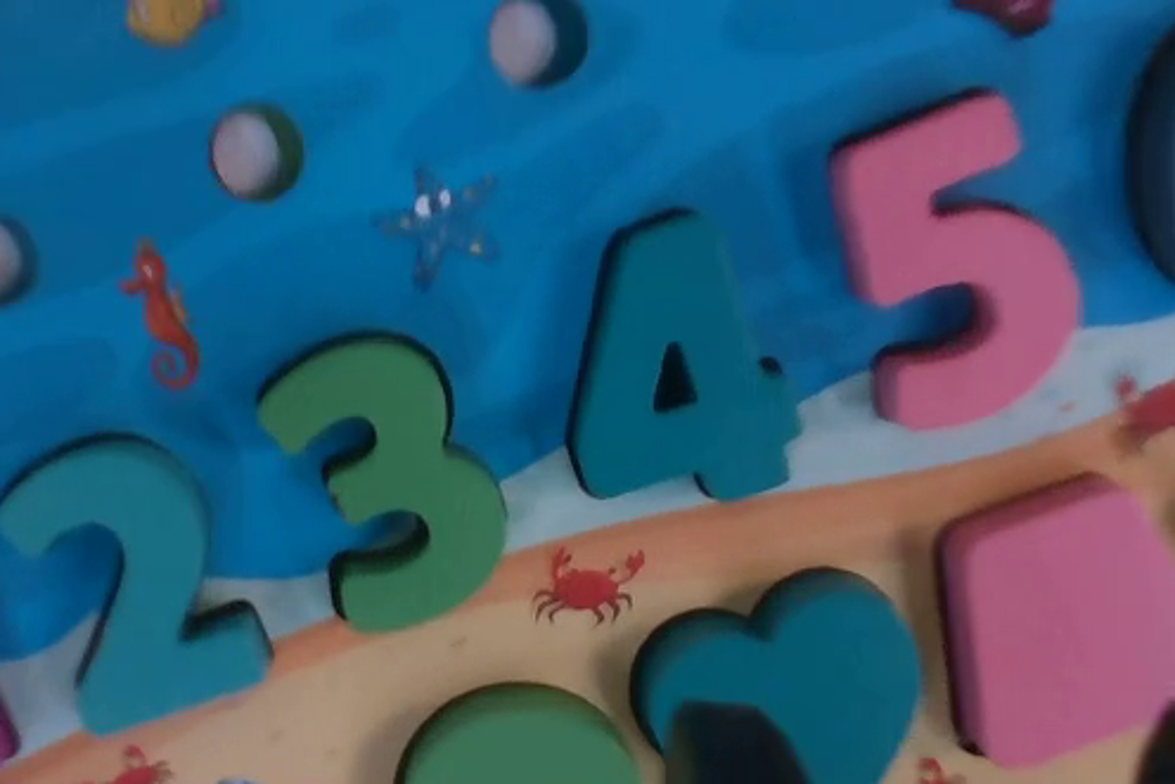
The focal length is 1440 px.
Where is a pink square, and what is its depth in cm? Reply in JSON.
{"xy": [1057, 612], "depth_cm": 19.1}
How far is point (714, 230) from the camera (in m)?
0.17
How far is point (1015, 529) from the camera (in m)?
0.19
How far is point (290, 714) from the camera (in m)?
0.20
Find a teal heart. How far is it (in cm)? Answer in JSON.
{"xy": [820, 659], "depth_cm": 18.9}
